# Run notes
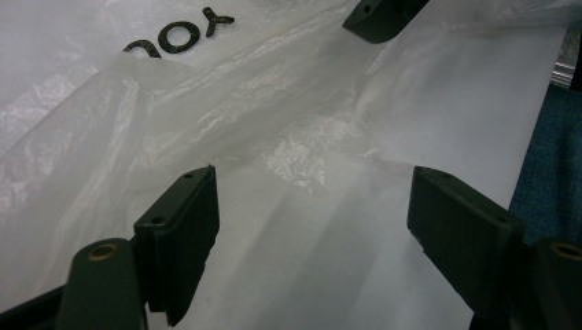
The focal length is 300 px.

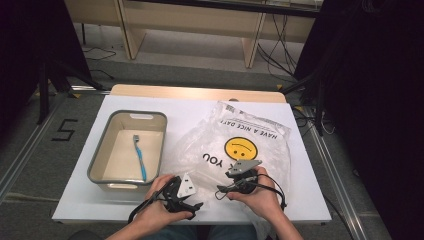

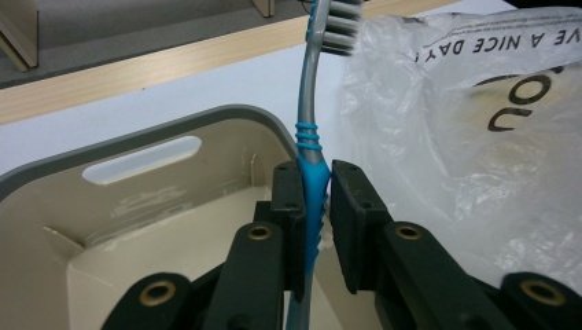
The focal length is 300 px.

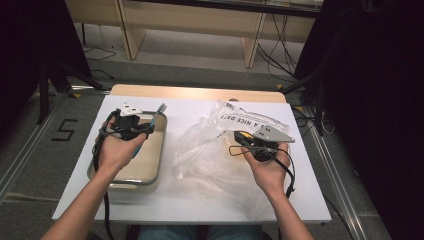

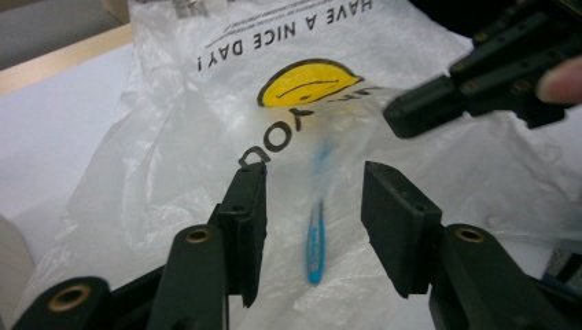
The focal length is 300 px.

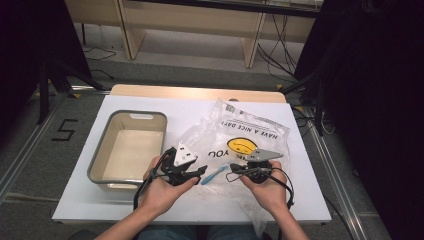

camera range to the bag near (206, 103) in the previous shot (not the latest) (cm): 32.6
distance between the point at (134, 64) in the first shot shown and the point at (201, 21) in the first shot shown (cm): 5.3
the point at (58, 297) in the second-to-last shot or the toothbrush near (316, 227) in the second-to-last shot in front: point at (58, 297) in the second-to-last shot
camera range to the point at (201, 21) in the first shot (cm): 20.0
